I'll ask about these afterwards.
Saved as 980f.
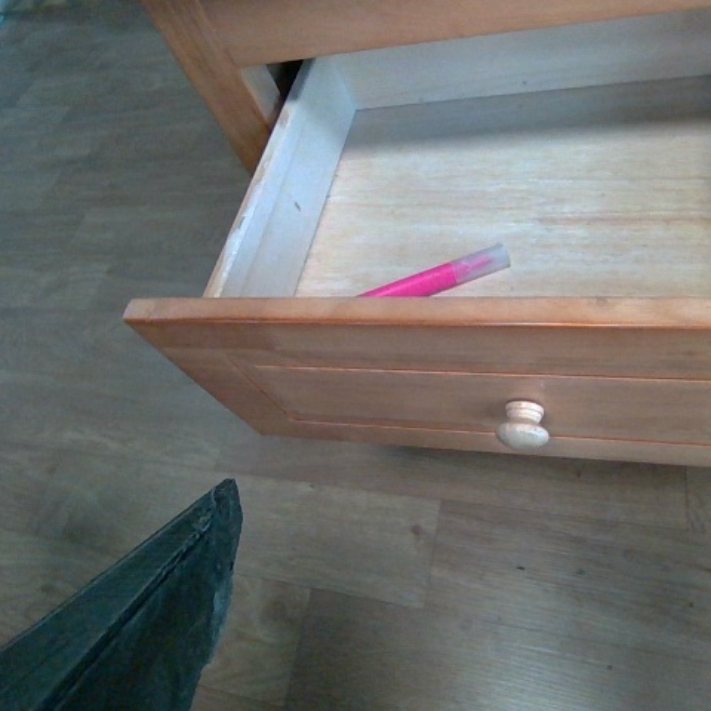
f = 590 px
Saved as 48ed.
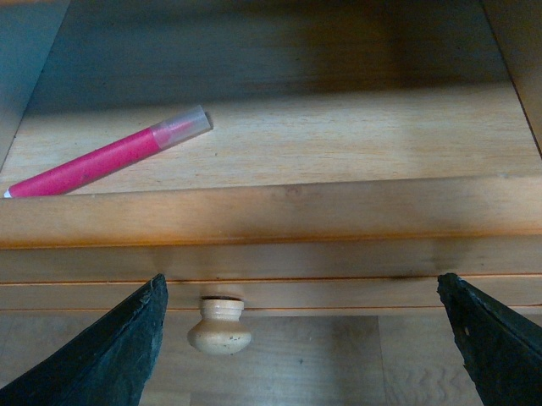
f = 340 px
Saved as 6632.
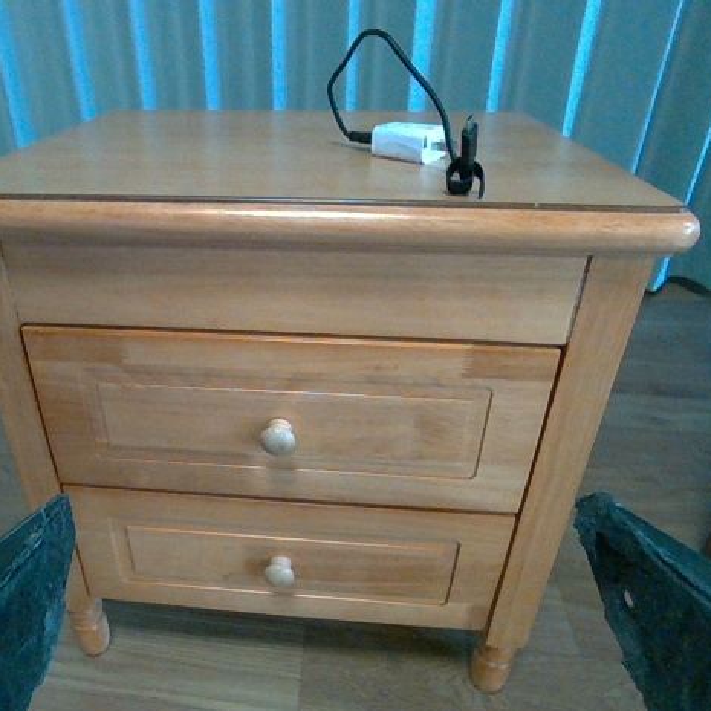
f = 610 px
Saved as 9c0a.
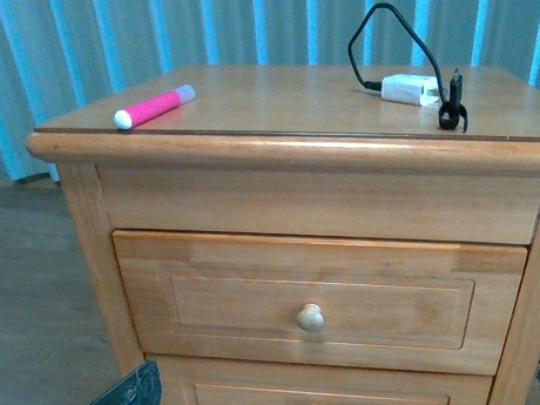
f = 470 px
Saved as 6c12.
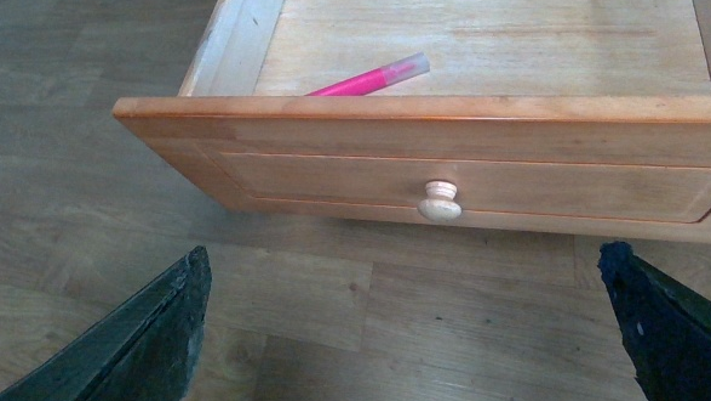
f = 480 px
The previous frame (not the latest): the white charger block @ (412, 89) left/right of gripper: right
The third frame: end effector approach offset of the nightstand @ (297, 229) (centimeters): 28.4
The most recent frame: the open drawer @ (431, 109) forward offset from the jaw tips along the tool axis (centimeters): 12.7
